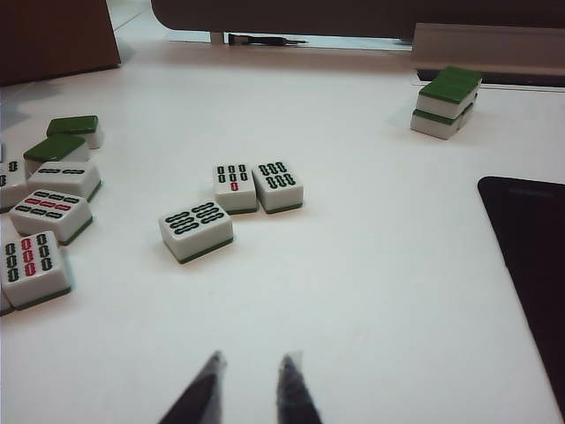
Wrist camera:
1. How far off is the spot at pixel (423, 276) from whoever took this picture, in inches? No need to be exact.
about 11 inches
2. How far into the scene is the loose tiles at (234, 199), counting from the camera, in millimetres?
about 320 millimetres
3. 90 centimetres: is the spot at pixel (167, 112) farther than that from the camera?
no
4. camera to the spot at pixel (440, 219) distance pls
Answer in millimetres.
about 326 millimetres
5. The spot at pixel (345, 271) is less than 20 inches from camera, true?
yes
